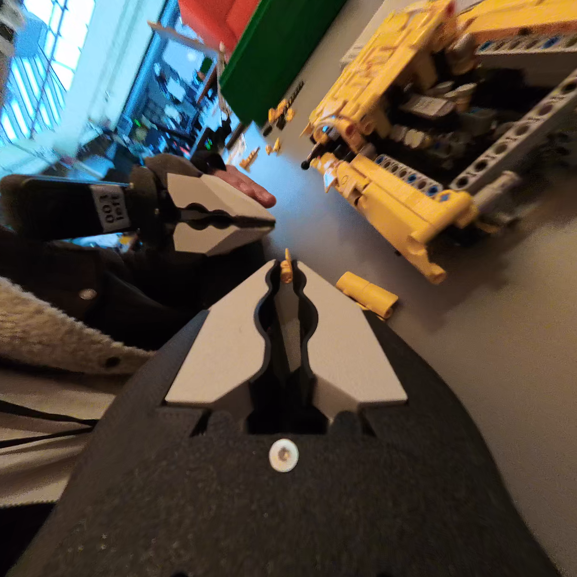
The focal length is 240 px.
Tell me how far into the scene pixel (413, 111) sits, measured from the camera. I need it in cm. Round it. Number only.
14
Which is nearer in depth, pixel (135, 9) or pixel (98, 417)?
pixel (98, 417)
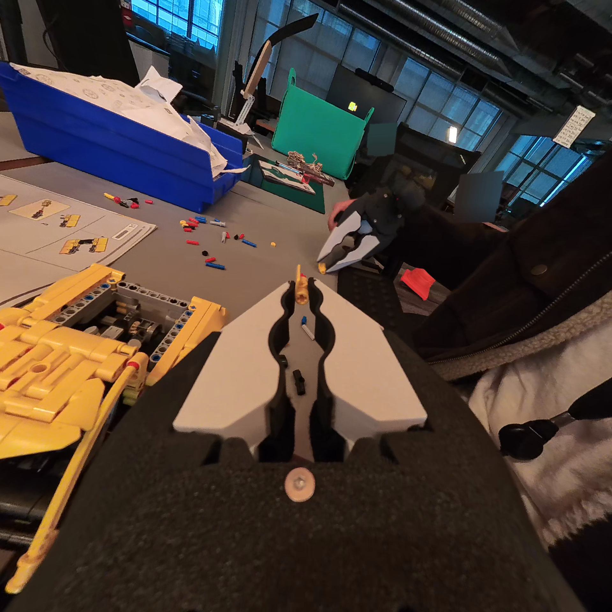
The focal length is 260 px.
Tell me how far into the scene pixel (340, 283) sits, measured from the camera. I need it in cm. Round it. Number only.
41
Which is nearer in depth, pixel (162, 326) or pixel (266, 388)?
pixel (266, 388)
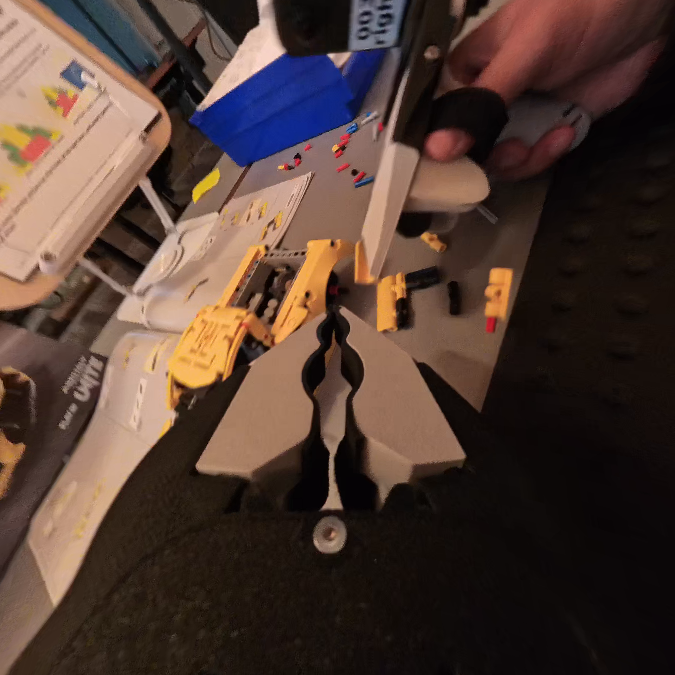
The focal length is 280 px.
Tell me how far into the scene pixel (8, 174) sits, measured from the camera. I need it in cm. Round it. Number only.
31
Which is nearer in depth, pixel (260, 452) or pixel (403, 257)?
pixel (260, 452)
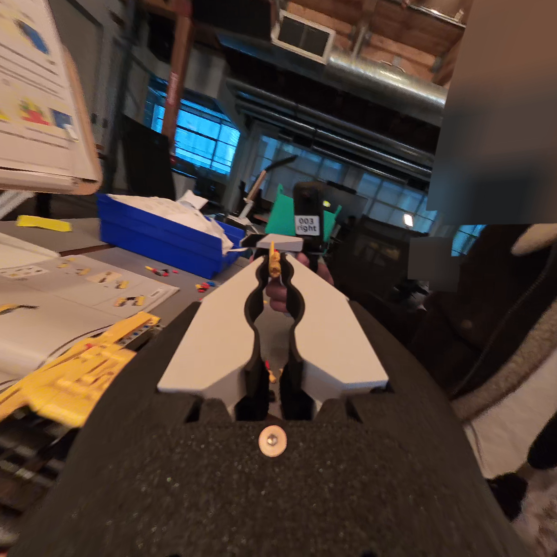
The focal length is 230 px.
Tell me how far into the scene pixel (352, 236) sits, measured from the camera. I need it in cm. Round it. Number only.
140
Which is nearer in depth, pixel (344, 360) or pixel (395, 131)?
pixel (344, 360)
